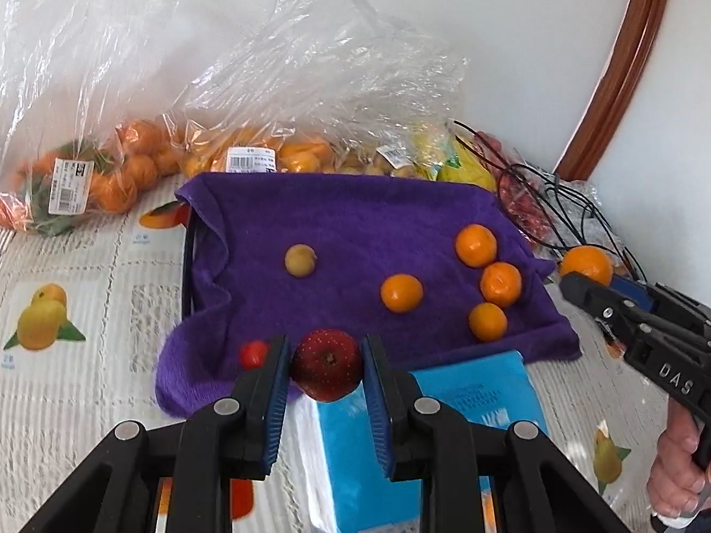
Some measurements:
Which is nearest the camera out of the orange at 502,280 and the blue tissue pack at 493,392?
The blue tissue pack.
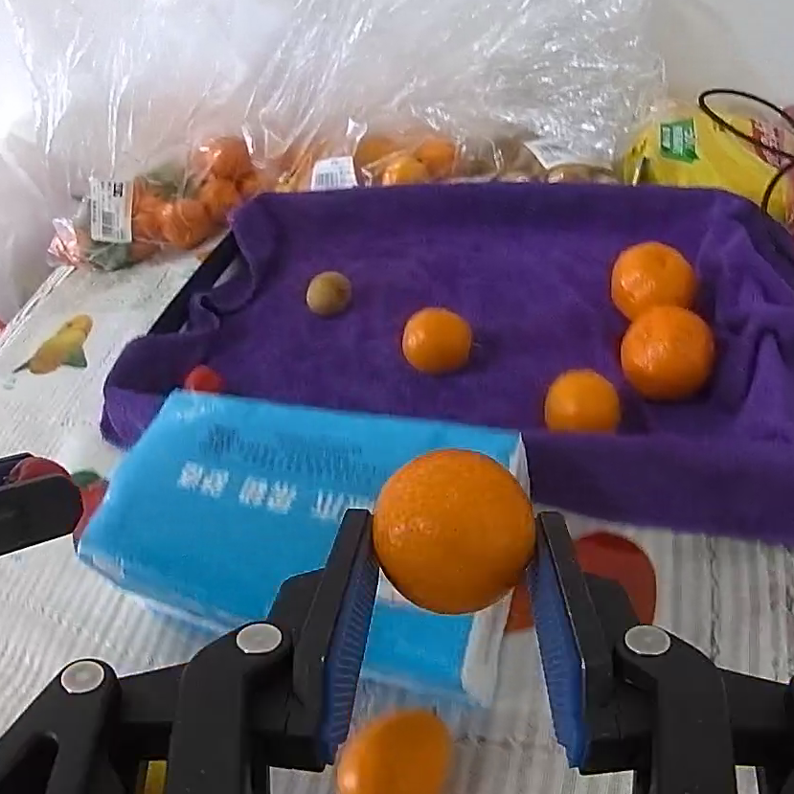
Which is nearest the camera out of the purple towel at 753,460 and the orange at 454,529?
The orange.
